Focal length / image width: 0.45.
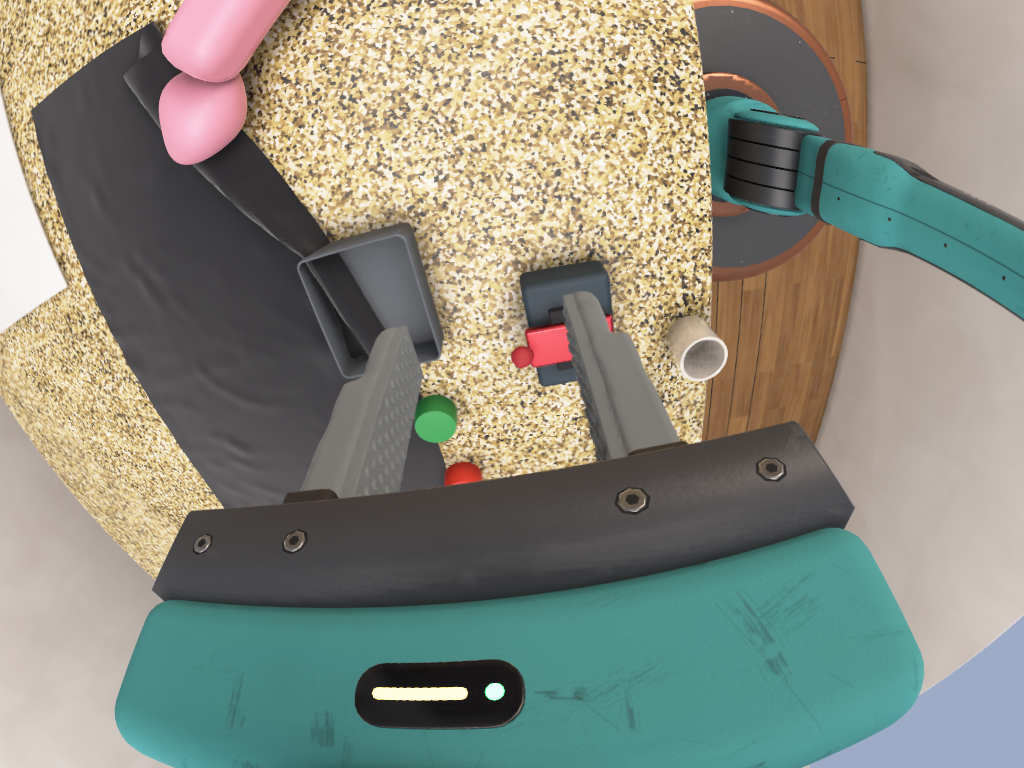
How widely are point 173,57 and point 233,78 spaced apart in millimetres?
71

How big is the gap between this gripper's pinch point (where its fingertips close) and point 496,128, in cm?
38.1

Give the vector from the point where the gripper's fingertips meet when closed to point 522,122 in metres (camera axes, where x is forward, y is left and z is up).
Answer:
(0.283, -0.019, 0.259)

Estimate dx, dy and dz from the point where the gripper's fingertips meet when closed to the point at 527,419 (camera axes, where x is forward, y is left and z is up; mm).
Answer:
(515, -30, -67)

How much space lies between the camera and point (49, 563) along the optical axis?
1082 millimetres

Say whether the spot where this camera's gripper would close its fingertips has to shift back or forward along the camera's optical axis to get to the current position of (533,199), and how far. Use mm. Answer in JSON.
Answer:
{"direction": "forward", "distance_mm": 334}

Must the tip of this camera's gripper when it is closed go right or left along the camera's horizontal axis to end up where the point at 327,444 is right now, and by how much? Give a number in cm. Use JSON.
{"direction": "left", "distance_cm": 3.6}

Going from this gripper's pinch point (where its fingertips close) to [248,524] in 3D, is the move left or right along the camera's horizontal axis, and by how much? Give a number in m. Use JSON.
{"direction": "left", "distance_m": 0.037}

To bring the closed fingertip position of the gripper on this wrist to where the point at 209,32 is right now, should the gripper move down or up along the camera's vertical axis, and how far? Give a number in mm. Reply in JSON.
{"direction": "up", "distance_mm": 283}

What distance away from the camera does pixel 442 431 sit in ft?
2.046

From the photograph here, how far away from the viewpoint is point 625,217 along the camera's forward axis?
0.501 meters

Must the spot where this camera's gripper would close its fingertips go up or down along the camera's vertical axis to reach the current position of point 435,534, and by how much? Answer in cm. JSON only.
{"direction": "down", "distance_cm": 3.7}

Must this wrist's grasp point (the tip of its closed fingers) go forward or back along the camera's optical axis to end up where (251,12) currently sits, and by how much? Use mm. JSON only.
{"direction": "forward", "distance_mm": 113}

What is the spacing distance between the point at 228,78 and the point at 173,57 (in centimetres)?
6.3

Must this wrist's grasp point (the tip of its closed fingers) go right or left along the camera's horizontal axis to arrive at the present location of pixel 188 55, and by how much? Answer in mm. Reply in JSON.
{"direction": "left", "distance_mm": 273}

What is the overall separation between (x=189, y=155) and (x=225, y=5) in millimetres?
158

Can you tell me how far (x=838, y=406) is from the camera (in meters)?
1.576

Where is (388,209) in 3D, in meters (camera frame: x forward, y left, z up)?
(0.481, 0.138, 0.195)

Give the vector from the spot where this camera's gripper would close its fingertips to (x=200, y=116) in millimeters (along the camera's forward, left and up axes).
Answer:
(169, 290, 239)

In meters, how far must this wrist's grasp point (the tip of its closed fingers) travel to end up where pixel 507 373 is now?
0.467
